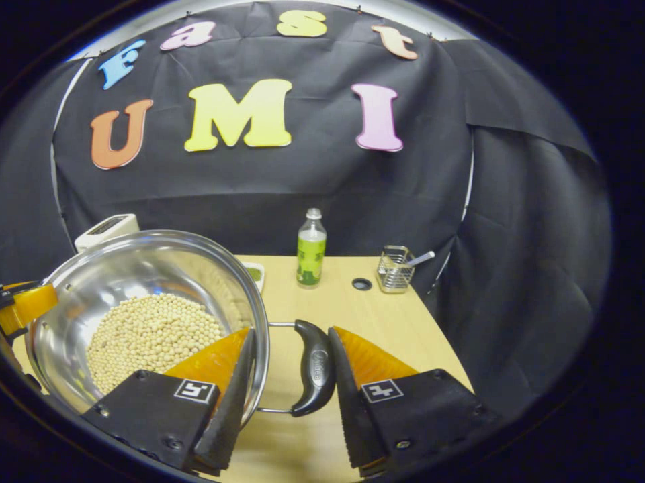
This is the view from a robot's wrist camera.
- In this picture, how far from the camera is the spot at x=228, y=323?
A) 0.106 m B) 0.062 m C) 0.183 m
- C)
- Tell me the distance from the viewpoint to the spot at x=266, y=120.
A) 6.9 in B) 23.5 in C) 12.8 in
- B)
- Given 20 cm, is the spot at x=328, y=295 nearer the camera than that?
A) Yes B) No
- B)
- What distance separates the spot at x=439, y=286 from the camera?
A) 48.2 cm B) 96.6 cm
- B)
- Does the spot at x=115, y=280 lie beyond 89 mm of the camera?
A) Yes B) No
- A)
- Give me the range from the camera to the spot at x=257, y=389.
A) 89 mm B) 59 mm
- A)
